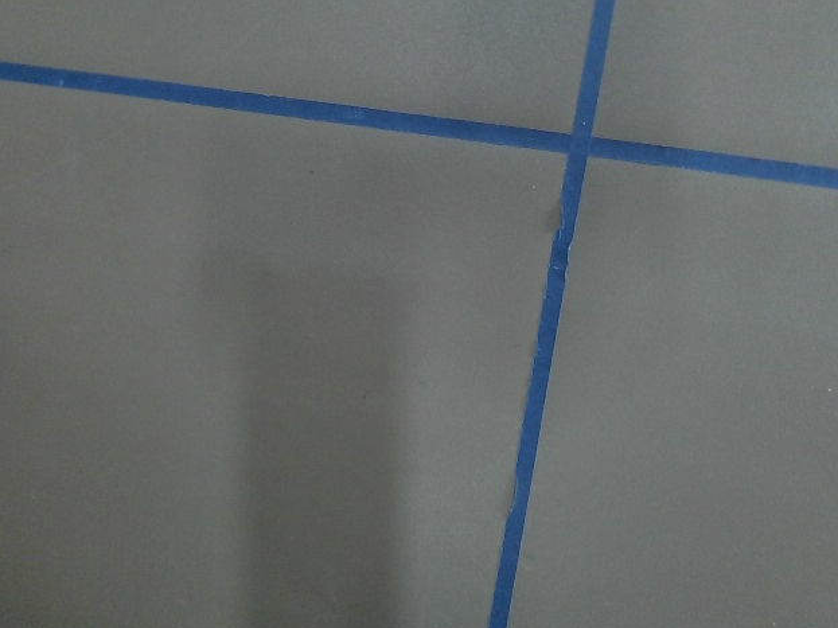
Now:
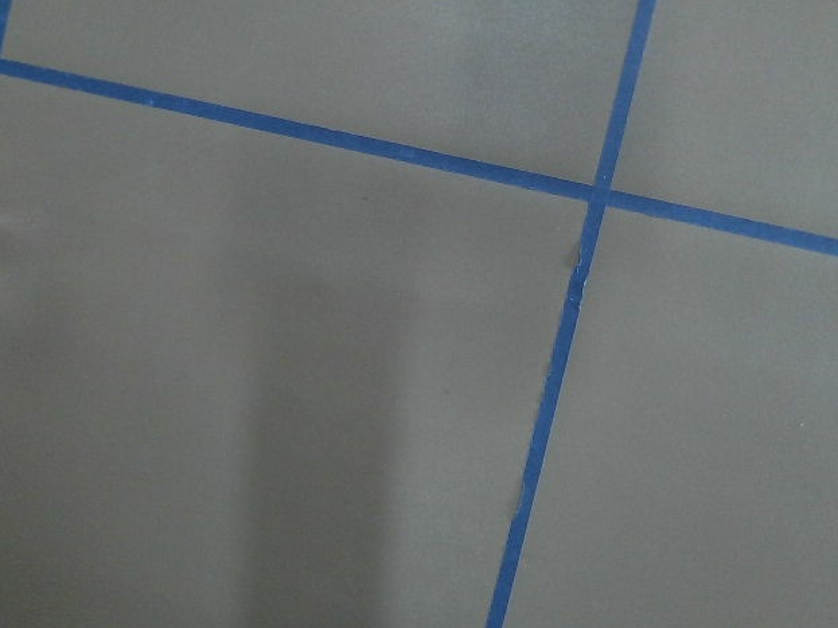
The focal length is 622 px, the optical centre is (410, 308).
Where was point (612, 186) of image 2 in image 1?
[594, 132]
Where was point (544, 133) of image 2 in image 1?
[510, 78]
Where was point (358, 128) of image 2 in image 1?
[297, 91]
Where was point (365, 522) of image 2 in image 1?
[345, 532]
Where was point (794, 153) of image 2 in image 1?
[804, 76]
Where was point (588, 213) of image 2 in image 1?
[568, 166]
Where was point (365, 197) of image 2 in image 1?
[312, 169]
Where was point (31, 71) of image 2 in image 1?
out of view
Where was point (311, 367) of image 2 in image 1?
[270, 367]
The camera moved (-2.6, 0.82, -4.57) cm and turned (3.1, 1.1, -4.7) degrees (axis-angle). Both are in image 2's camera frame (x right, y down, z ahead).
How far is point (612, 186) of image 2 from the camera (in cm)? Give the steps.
Match in image 1: (594, 132)
Lens distortion: small
Without the rotation = (594, 132) rotated by (-3.1, -1.1, 4.7) degrees = (591, 183)
Parallax in x = 591 - 612 = -21 px
Pixels from centre = 591 - 410 = 181 px
Depth = (focal length × move right - pixels from centre × move ahead) / parallax = (622 × (-2.6) - 181 × (-4.57)) / (-21) = (-1617.2 - (-827.17)) / (-21) = -790.03 / (-21) = 37.6 cm
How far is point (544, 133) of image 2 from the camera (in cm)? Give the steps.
Match in image 1: (510, 78)
Lens distortion: small
Without the rotation = (510, 78) rotated by (-3.1, -1.1, 4.7) degrees = (513, 124)
Parallax in x = 513 - 544 = -31 px
Pixels from centre = 513 - 410 = 103 px
Depth = (focal length × move right - pixels from centre × move ahead) / parallax = (622 × (-2.6) - 103 × (-4.57)) / (-31) = (-1617.2 - (-470.71)) / (-31) = -1146.49 / (-31) = 37.0 cm
